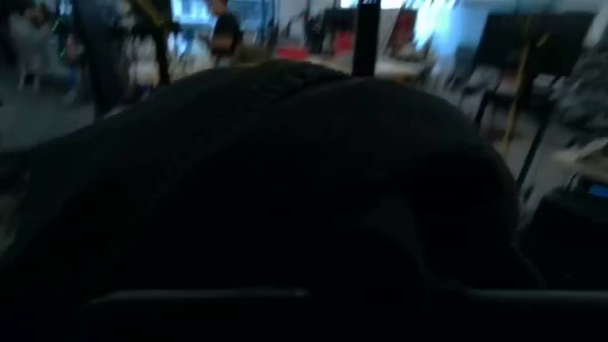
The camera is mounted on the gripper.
Of point (561, 111) and point (585, 42), which one is farther from the camera?
Answer: Point (561, 111).
Which is farther from the spot the photo was taken from, point (310, 30) or point (525, 135)?
Answer: Point (310, 30).
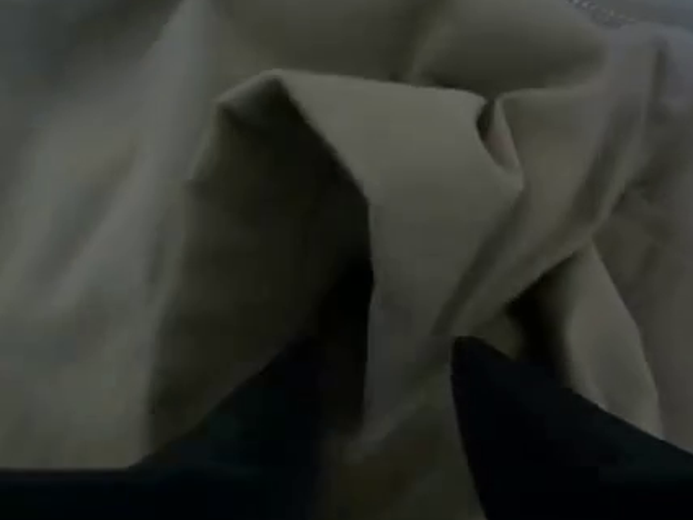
Of point (659, 292) and point (520, 48), which one is farther from the camera?
Answer: Point (659, 292).
Which is farther from the spot the photo was taken from, point (170, 478) or point (51, 98)?
Answer: Point (51, 98).
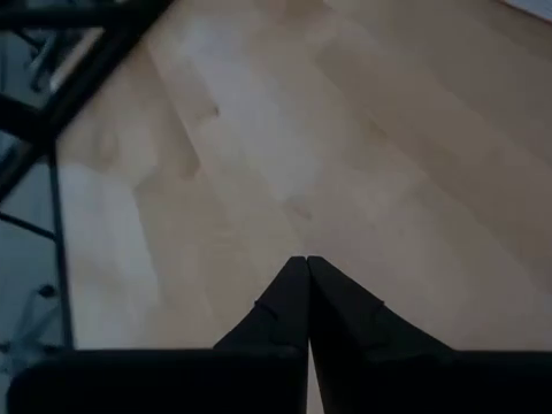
Of point (343, 128) and point (191, 199), which one is farther from the camera?
Answer: Point (191, 199).
Which is farther from the spot the photo was taken from, point (336, 27) or point (514, 169)?
Answer: Point (336, 27).
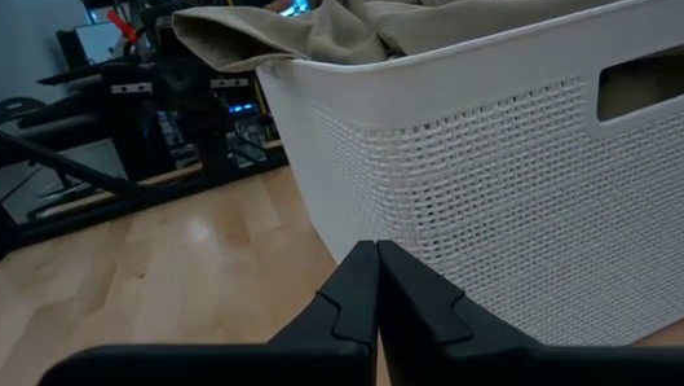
Of point (141, 192) and point (73, 86), which one is farther from the camera?
Answer: Point (73, 86).
Which is farther from the spot the photo was taken from, point (533, 64) or point (385, 266)?
Answer: Point (533, 64).
